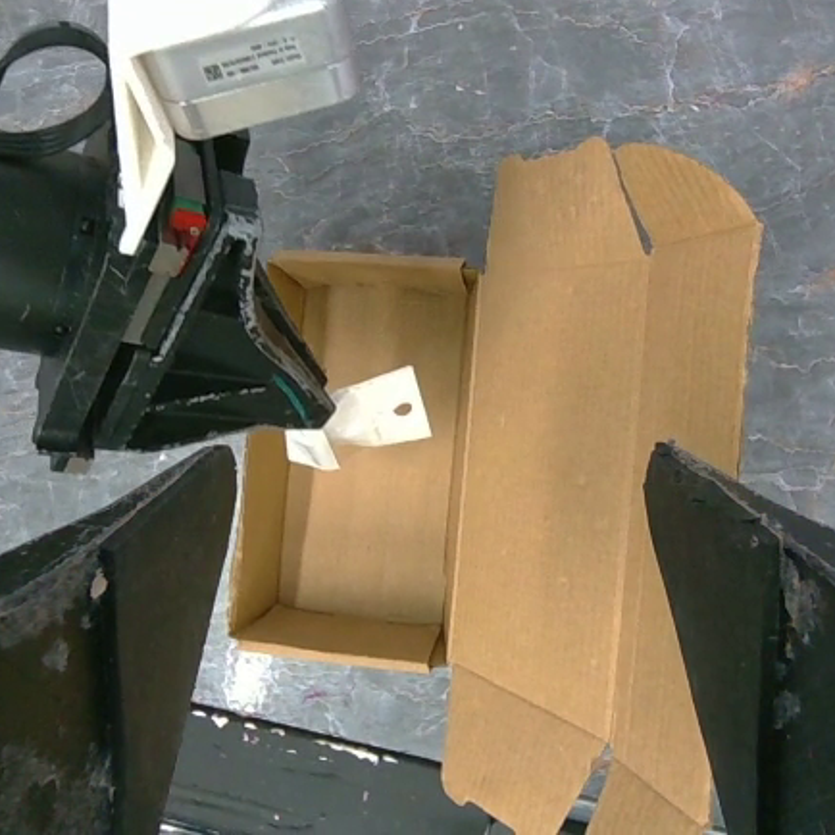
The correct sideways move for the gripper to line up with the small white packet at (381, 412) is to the left.
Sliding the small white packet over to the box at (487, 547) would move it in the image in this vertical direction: down.
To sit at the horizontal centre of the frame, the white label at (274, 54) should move right.
